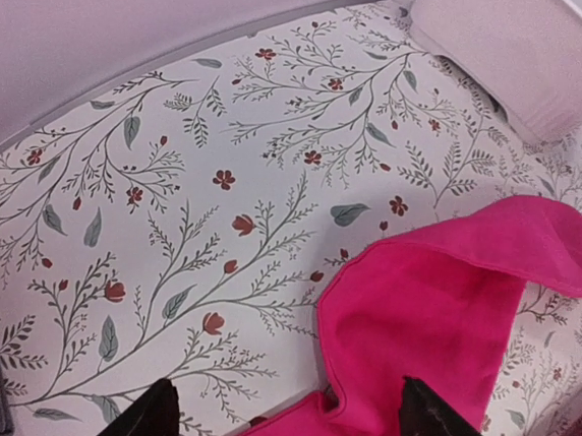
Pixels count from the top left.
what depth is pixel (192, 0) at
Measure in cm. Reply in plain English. The z-distance from the camera to pixel (192, 0) is 27.8 cm.
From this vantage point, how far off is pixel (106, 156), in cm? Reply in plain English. Looking through the camera, pixel (106, 156) is about 25.4 cm away.
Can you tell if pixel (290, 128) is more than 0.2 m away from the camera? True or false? true
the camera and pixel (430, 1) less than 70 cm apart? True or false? true
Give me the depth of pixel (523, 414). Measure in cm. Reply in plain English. The z-distance from the camera to pixel (523, 414) is 22.7 cm.
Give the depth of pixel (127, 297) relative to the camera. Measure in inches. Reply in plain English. Pixel (127, 297) has a depth from the camera of 8.6 in.
